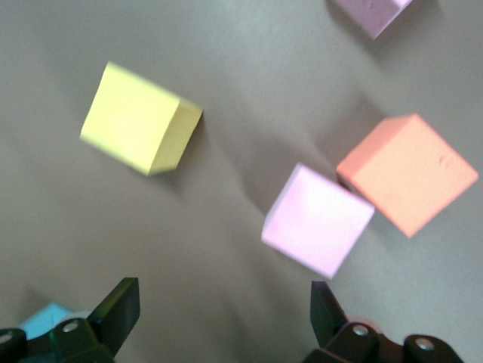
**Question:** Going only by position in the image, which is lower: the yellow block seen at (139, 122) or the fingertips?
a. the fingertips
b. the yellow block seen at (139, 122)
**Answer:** a

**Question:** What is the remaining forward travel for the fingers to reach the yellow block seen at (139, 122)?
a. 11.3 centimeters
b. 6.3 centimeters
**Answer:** b

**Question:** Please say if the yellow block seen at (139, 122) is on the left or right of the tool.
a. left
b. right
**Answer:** a

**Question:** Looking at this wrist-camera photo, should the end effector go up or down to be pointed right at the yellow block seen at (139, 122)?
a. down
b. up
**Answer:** b

